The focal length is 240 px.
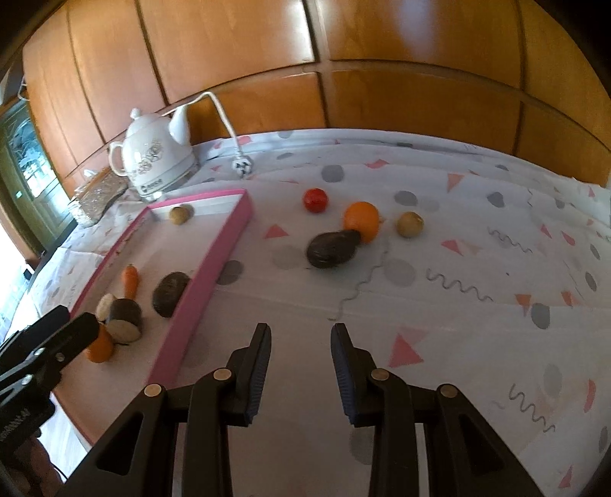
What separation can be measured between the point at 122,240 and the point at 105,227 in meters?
0.239

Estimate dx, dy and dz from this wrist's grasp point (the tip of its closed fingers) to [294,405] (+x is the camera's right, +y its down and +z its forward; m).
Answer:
(-0.004, 0.052, 0.002)

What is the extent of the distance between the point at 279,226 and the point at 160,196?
1.023ft

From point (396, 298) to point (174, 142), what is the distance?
1.470ft

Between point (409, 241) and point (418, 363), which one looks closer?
point (418, 363)

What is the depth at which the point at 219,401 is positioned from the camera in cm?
6.4

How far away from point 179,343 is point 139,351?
0.060m

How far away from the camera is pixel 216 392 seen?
0.067 m

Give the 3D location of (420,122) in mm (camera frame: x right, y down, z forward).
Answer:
(216, -256, 323)

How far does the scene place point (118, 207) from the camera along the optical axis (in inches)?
16.68

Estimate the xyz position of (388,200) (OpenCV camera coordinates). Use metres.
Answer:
(0.104, -0.076, 0.255)

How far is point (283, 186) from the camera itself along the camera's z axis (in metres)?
0.291

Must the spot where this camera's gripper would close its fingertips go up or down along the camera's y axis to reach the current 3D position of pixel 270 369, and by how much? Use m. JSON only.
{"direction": "down", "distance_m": 0.034}

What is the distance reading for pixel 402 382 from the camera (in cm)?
7.1

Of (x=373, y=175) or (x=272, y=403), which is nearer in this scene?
(x=272, y=403)

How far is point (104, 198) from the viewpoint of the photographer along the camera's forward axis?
18.06 inches

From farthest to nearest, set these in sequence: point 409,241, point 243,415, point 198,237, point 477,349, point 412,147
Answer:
point 412,147 > point 198,237 > point 409,241 > point 477,349 > point 243,415

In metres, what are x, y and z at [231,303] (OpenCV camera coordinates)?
(-0.058, 0.031, 0.191)

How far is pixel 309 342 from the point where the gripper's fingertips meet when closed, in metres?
0.036

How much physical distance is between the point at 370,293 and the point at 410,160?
9.60 inches

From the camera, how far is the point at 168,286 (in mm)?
181

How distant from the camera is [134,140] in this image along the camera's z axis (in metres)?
0.315

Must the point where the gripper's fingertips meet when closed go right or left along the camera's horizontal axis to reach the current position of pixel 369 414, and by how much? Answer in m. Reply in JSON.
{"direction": "right", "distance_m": 0.021}

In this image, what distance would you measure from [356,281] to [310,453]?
5.31 inches

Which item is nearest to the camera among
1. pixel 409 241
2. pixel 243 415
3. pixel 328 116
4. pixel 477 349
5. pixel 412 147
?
pixel 243 415

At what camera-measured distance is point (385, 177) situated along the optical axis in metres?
0.268

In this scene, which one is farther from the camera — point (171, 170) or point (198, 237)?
point (171, 170)
